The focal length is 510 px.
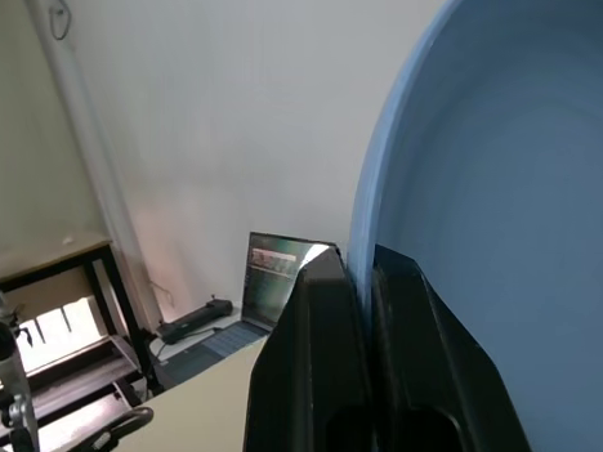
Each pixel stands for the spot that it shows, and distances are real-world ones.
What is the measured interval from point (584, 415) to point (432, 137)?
3.74 inches

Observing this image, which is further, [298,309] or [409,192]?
[409,192]

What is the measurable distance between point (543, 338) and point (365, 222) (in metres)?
0.085

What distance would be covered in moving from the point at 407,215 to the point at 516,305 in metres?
0.043

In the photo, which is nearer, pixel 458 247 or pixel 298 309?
pixel 298 309

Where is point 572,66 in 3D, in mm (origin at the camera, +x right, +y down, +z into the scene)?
(78, -46, 145)

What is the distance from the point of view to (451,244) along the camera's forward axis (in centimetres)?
12.7

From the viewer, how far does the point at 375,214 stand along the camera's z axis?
84 mm

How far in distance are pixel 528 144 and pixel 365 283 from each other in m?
0.085

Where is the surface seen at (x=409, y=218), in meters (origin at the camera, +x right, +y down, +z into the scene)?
(0.025, -0.002, 0.119)

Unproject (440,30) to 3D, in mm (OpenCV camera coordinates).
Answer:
(27, -38, 98)

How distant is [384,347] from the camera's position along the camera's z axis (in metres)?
0.070

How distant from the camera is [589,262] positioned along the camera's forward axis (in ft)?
0.489

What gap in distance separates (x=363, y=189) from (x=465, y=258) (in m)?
0.054

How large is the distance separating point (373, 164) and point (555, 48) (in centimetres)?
8.8

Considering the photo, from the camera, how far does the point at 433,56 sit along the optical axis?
0.107 meters

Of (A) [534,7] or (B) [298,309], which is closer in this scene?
(B) [298,309]

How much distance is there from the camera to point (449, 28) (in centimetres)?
11.0

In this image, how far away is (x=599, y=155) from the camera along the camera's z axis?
0.501ft

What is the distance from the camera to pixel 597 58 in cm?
14.7

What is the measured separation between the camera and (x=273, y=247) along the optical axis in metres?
1.085
